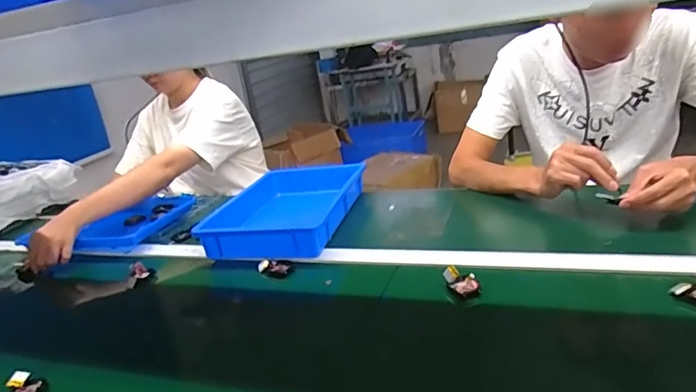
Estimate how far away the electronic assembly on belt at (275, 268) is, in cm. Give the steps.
Endpoints: (257, 268), (293, 270)
True size ≈ 6.0 cm
Size in pixels = √((293 − 257)² + (270 − 268)²) = 36 px
Focal length ≈ 500 px
Depth = focal length × true size / size in pixels = 500 × 6.0 / 36 = 83.3 cm
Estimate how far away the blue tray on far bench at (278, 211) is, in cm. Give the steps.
Endpoints: (192, 234), (365, 166)
True size ≈ 37.8 cm
Size in pixels = √((365 − 192)² + (234 − 166)²) = 186 px
Depth = focal length × true size / size in pixels = 500 × 37.8 / 186 = 101.6 cm
